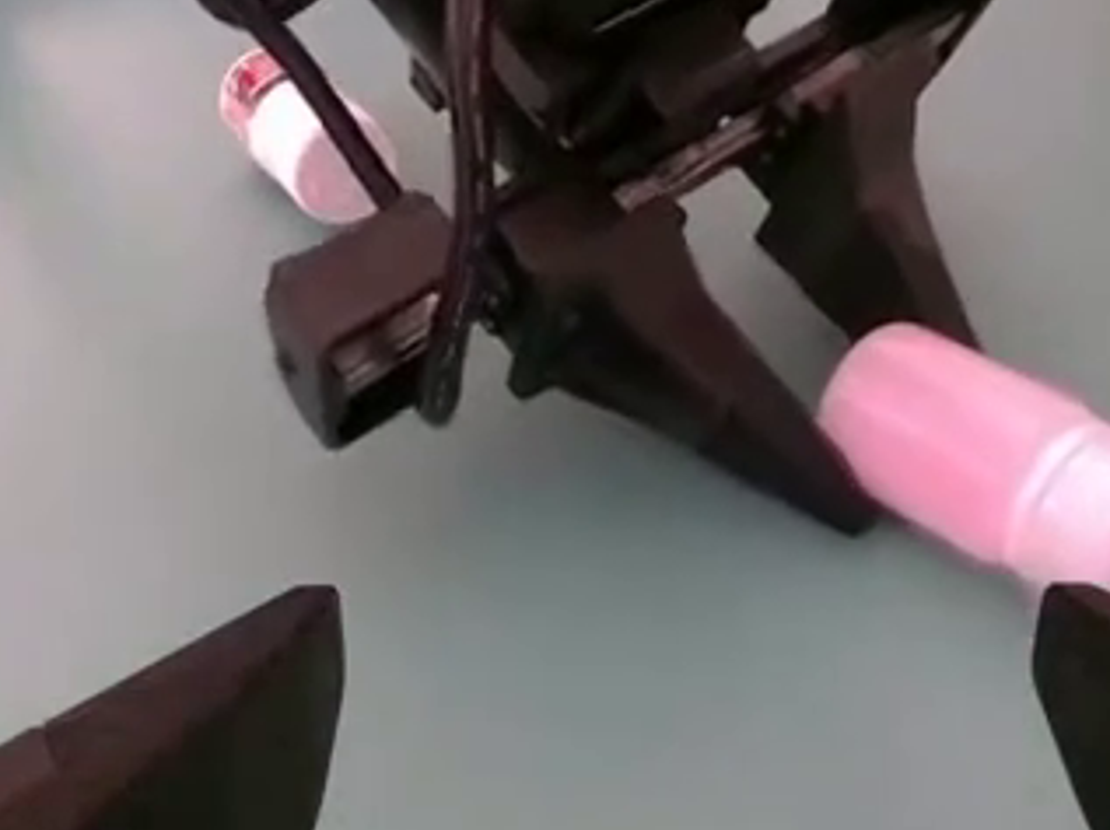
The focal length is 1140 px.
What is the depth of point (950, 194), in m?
0.305
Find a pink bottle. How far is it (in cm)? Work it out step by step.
Position in the image: (989, 460)
Edges: (966, 550), (1048, 387)
Size in pixels = √((1048 − 966)² + (550 − 387)²) = 182 px
Actual size ≈ 3.2 cm
Depth = focal length × actual size ÷ size in pixels = 1140 × 3.2 ÷ 182 = 20.0 cm
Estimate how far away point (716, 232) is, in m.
0.308
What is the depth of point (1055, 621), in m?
0.104
